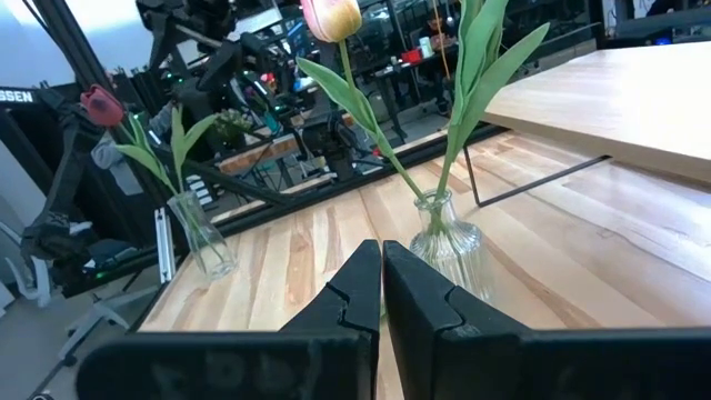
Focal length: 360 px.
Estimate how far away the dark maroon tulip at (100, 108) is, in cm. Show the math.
Real size: about 4.0 cm
Endpoints: (89, 120), (113, 95)
Size in the image = sqrt((113 - 89)^2 + (120 - 95)^2) = 35 px
Depth = focal length * real size / size in the image = 360 * 4.0 / 35 = 41.1 cm
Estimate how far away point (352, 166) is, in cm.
75.3
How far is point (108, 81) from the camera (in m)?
0.61
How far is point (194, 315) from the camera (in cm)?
49.7
